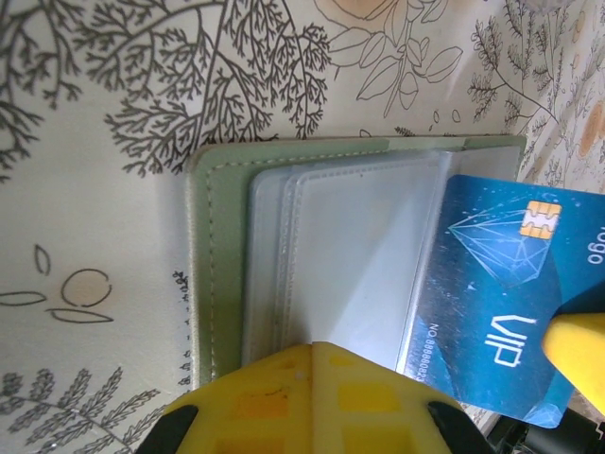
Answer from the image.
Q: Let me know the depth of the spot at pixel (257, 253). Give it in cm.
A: ~7.7 centimeters
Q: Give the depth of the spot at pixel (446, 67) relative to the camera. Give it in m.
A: ~0.113 meters
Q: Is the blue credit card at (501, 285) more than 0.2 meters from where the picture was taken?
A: no
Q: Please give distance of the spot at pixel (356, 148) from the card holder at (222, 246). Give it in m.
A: ~0.042 meters
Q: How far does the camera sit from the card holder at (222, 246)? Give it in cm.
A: ~7.4 centimeters
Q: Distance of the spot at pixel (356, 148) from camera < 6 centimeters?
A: no
